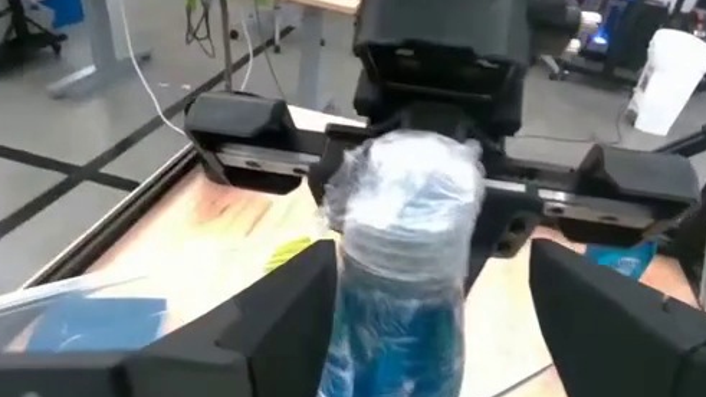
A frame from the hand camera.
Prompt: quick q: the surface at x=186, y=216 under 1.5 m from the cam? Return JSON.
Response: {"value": true}

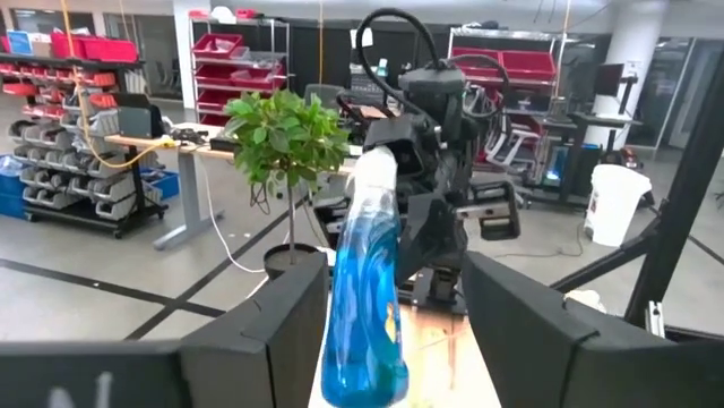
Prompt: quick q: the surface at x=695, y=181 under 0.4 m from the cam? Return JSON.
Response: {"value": false}

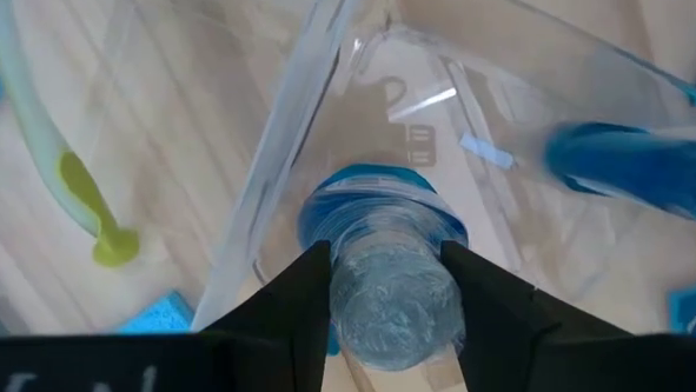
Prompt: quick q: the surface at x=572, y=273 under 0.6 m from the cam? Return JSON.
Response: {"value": true}

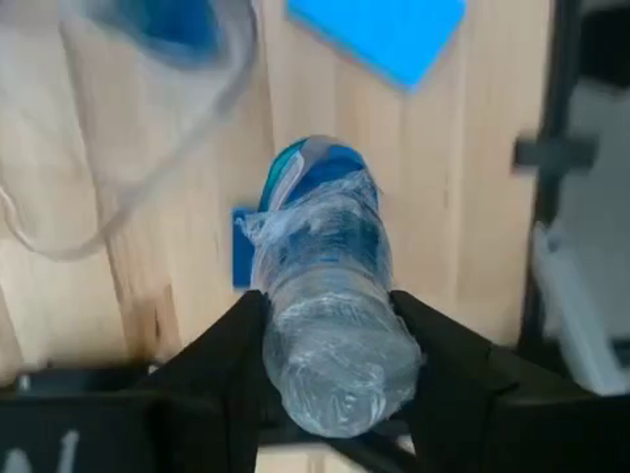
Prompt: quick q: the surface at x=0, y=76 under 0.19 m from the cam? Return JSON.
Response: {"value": false}

